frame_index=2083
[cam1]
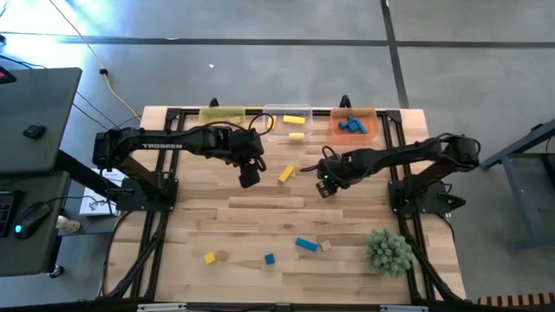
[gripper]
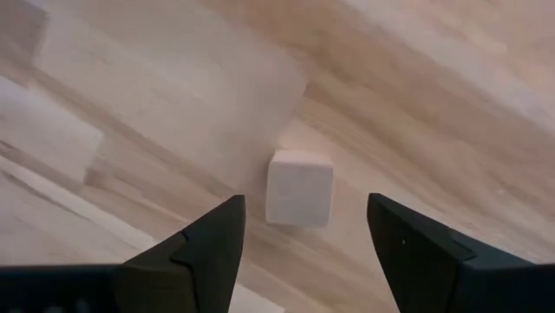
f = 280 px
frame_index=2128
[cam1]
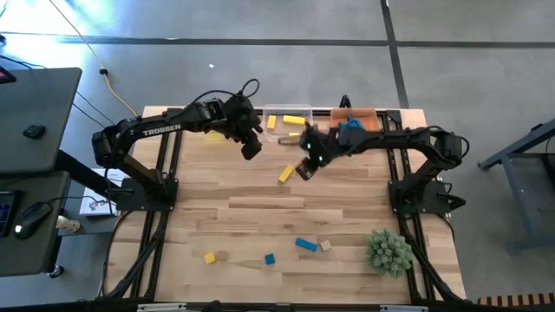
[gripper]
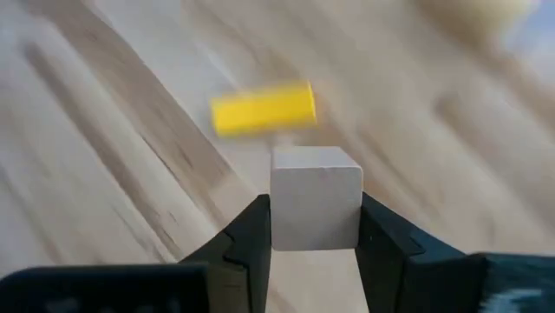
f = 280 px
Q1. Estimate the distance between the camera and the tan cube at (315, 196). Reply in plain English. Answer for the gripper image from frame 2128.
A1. Its depth is about 8.9cm.

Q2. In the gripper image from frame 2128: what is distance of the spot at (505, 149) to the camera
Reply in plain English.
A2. I'd estimate 18.6cm.

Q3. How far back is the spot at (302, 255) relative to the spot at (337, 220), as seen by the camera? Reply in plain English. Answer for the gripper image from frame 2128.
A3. Approximately 12.1cm.

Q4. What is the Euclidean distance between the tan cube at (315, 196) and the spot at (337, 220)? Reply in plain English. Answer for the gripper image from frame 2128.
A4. They're about 1.1cm apart.

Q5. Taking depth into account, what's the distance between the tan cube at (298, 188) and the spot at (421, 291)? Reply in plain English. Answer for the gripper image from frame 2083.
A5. About 6.4cm apart.

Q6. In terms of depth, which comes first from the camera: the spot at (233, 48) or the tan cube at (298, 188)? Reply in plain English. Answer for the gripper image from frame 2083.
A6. The tan cube at (298, 188), it seems.

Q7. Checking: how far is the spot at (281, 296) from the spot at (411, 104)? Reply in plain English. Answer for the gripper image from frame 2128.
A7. About 17.1cm.

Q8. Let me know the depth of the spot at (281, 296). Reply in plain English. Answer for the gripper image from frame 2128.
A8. I'd say 21.4cm.

